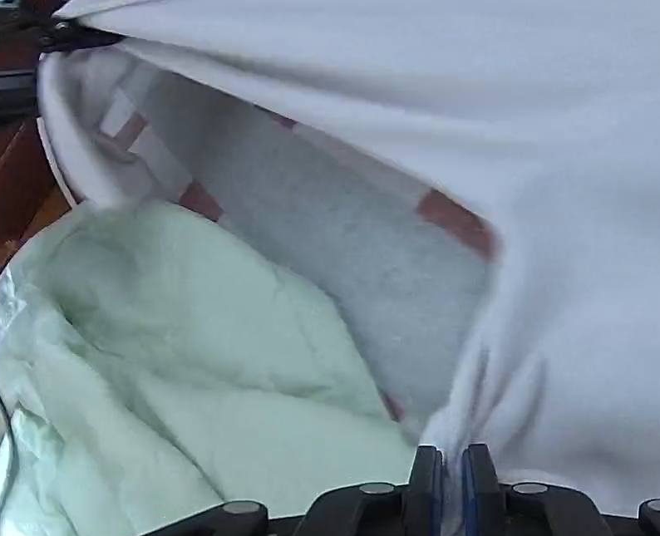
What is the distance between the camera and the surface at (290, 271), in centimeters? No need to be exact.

30 centimeters

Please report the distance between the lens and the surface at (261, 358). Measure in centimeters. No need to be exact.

28 centimeters

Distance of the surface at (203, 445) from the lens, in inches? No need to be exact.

10 inches

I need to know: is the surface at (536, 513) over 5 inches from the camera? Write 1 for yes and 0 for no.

0

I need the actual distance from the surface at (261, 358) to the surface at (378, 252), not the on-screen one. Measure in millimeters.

71 millimeters

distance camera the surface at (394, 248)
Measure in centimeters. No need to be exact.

27 centimeters

